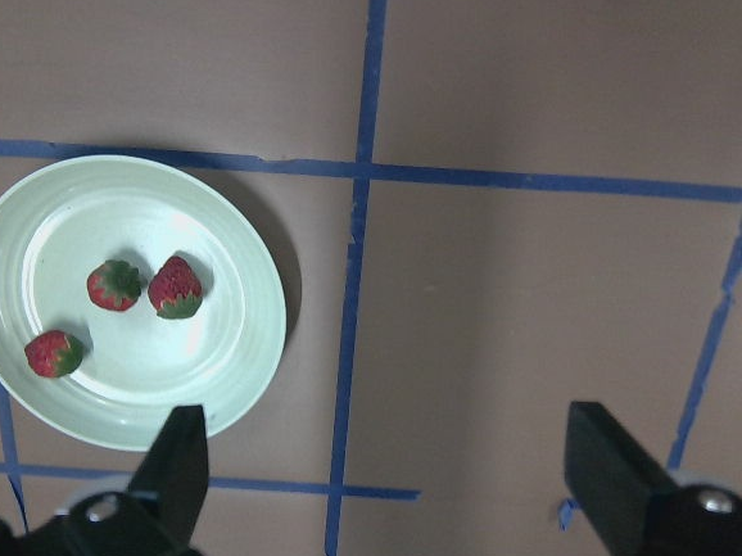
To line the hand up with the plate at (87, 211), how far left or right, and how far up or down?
17.1 centimeters left, 3.3 centimeters up
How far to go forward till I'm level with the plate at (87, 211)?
21.5 centimeters
